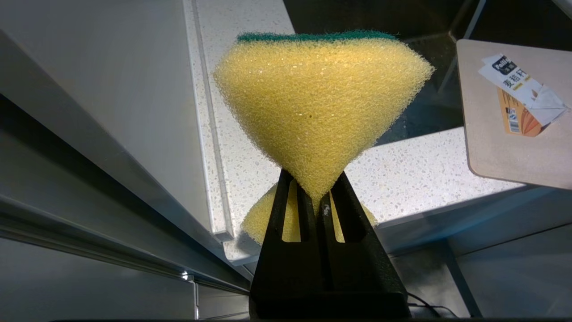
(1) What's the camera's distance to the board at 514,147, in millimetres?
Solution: 377 mm
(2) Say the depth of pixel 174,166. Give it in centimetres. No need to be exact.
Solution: 21 cm
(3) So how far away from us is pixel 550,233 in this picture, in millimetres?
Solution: 660 mm
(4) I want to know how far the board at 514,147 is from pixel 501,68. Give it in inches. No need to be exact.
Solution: 6 in
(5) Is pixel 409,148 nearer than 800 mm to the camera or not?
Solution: yes
